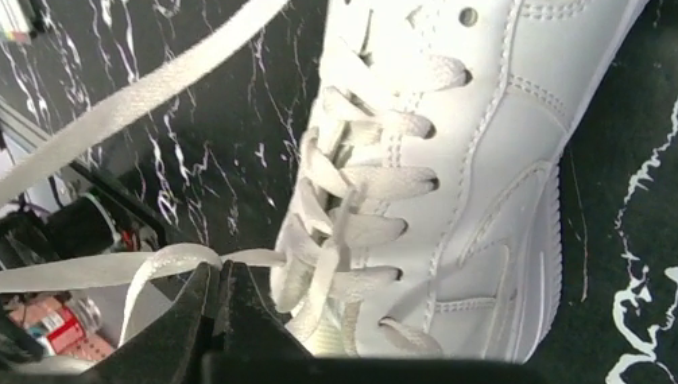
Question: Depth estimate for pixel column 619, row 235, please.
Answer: 22.3 centimetres.

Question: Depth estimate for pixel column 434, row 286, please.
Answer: 15.6 centimetres.

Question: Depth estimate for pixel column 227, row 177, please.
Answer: 38.9 centimetres.

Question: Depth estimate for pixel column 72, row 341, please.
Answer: 84.4 centimetres.

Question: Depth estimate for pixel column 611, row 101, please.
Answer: 20.1 centimetres.

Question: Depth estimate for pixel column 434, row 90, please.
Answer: 13.7 centimetres.

